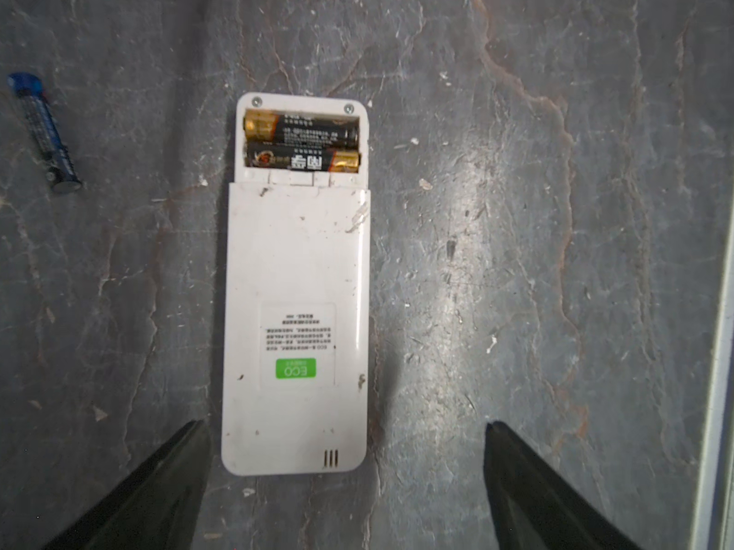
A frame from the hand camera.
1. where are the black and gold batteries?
they're in the open compartment at the top end of the remote.
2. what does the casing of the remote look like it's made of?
white plastic
3. What's the camera's distance to point (283, 135)? I need it in cm.
11.7
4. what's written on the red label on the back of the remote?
the label is actually green, and it says eco.
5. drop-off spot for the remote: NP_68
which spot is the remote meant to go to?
the remote should go to NP_68.
6. Of the grey table near (518, 239) and point (317, 310), which lies nearer to the camera?
point (317, 310)
7. Give me the depth of the blue battery near (43, 131). I need it in cm.
10.6
